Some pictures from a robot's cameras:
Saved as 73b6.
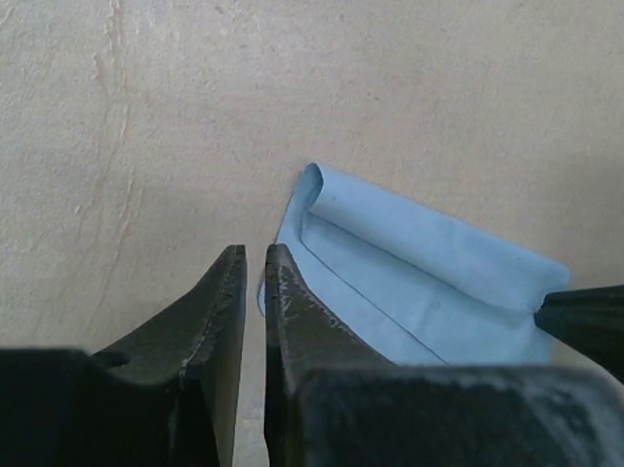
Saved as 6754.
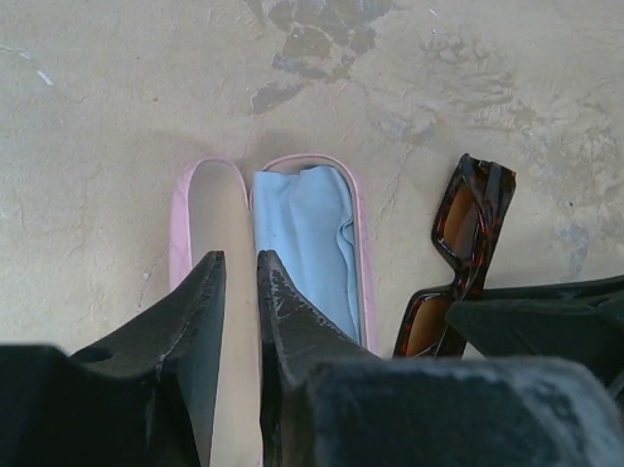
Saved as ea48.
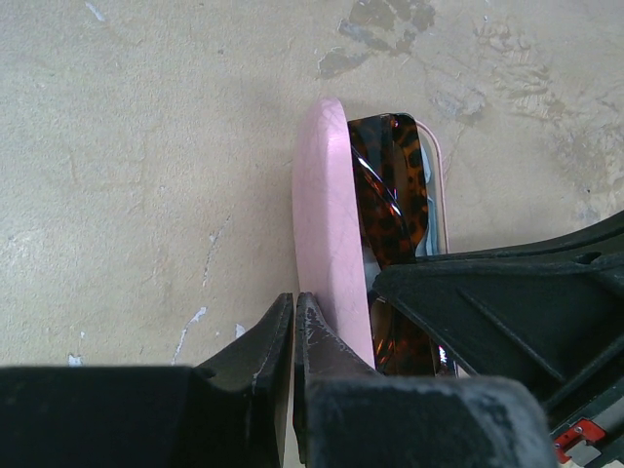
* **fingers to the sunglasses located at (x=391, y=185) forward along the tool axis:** 0.047 metres
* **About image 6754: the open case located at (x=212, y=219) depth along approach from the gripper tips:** 0.077 metres
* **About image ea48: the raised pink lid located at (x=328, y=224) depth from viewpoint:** 0.136 metres
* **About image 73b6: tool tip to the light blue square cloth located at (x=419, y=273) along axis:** 0.030 metres
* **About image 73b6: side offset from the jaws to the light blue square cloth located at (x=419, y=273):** Right: 0.061 metres
